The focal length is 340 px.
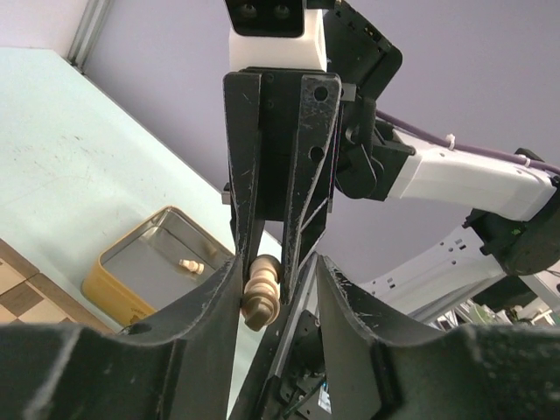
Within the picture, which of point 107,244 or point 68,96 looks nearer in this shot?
point 107,244

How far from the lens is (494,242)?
403mm

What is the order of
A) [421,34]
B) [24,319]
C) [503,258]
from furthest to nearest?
1. [421,34]
2. [503,258]
3. [24,319]

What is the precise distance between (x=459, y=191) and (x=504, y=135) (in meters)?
0.423

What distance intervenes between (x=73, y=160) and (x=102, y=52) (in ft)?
1.192

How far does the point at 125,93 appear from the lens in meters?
0.797

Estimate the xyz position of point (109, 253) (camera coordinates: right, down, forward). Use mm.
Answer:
(-225, 53, 441)

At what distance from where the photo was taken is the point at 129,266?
480 millimetres

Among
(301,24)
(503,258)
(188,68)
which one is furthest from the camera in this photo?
(188,68)

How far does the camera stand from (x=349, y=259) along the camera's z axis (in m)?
0.840

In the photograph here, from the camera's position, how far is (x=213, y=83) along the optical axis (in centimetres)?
74.5

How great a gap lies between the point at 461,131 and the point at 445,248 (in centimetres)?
33.7

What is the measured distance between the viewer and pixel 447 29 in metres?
0.615

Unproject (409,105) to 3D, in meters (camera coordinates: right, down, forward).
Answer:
(0.251, -0.214, 0.679)

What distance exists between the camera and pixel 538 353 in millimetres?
32

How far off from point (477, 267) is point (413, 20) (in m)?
0.466

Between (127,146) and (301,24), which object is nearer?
(301,24)

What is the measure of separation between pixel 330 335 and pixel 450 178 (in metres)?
0.288

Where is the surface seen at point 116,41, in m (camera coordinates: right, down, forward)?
(-0.371, -0.381, 0.755)

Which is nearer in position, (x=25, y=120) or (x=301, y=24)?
(x=301, y=24)

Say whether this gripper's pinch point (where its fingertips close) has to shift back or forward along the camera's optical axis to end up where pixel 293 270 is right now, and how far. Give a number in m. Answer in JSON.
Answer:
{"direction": "forward", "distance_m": 0.031}

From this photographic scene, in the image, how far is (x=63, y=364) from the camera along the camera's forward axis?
3.3 centimetres

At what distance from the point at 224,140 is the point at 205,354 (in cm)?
75.1

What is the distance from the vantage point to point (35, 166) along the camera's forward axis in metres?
0.496

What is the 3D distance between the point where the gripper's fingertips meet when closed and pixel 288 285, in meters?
0.032

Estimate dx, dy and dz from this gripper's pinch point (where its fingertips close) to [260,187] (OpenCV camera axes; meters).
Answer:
(-0.012, -0.032, 0.053)

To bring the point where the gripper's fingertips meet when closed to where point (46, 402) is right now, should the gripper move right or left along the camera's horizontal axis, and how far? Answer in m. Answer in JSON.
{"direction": "left", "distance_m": 0.020}
